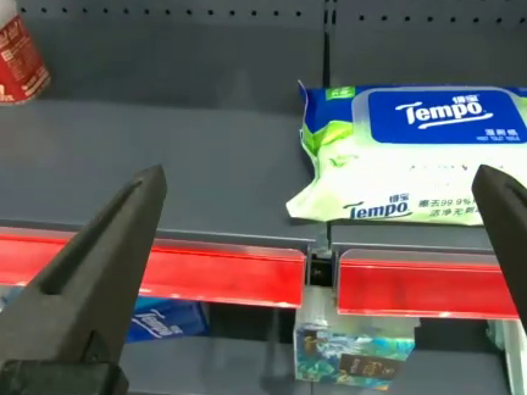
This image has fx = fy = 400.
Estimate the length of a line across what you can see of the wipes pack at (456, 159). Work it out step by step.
Actual size ≈ 9.8 cm
Endpoints: (455, 223), (459, 86)
Apparent size = √((459 − 455)² + (223 − 86)²) = 137 px
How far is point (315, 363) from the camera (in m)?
0.523
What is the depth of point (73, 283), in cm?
8.0
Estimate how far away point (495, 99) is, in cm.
27.5
